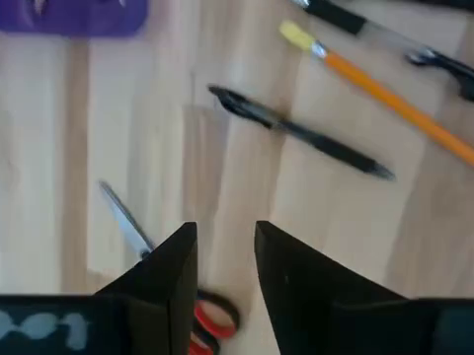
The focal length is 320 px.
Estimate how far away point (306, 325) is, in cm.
6.9
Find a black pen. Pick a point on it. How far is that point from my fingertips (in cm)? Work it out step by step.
Where the fingertips would meet: pixel (229, 236), depth ~ 11.0 cm
Black pen: pixel (238, 105), depth ~ 23.1 cm
Forward = object depth - fingertip depth = 23.1 - 11.0 = 12.1 cm
Right of the fingertips ~ 1.8 cm
Down from the fingertips ~ -7.4 cm
Distance = sqrt(forward**2 + right**2 + down**2) = sqrt(12.1**2 + 1.8**2 + (-7.4)**2) = 14.3 cm
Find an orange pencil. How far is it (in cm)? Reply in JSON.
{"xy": [301, 39], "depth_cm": 20.7}
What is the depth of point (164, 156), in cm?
26.9
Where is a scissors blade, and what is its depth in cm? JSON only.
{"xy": [139, 242], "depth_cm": 29.6}
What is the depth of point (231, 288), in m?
0.277
